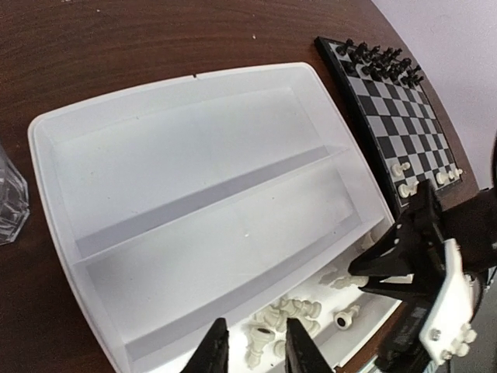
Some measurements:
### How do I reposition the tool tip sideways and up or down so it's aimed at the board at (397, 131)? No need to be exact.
21 centimetres to the right, 3 centimetres up

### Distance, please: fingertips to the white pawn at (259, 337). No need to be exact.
11 centimetres

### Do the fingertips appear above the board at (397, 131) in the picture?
no

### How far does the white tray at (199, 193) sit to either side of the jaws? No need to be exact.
5 centimetres to the left

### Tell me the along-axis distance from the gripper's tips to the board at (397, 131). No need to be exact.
29 centimetres

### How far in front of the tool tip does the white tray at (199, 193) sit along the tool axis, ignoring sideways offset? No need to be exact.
13 centimetres

